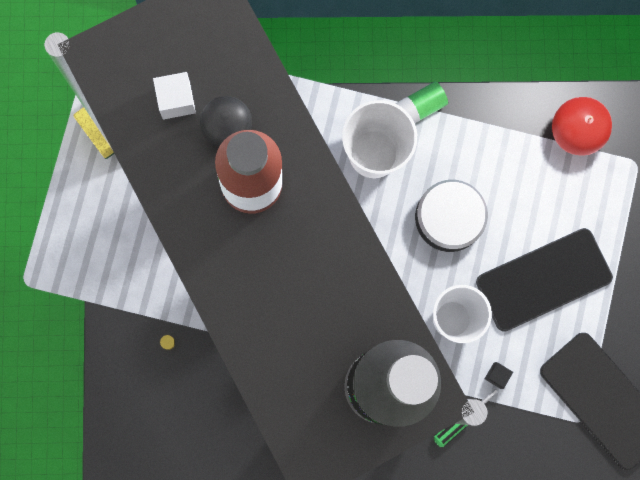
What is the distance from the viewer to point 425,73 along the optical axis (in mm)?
2056

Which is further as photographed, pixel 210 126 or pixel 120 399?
pixel 120 399

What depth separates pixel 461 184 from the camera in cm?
135.0

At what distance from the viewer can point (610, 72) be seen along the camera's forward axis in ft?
6.78

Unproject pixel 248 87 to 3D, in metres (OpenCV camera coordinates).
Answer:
(-0.061, -0.129, 0.949)

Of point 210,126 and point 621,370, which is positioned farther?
point 621,370

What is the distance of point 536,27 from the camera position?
2.08 m

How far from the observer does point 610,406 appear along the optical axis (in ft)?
4.41

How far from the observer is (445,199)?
1.35m

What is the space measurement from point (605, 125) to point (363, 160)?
293mm

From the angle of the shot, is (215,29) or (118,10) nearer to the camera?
(215,29)

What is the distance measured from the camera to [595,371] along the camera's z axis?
4.426ft

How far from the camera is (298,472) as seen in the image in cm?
90.3

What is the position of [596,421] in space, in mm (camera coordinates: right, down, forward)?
(330, 217, 1340)

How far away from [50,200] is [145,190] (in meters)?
0.47

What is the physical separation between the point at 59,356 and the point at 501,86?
96.3cm

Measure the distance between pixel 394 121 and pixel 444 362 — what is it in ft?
1.59
